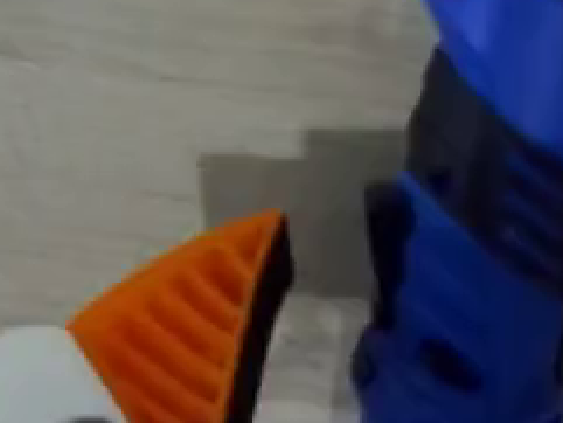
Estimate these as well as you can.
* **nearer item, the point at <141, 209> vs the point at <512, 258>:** The point at <512, 258>.
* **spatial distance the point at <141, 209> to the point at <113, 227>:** 1.0 cm.
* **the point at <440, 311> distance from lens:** 18.5 cm.
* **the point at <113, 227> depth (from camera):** 24.1 cm.
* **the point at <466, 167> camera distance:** 17.2 cm.
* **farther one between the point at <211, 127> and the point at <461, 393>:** The point at <211, 127>.
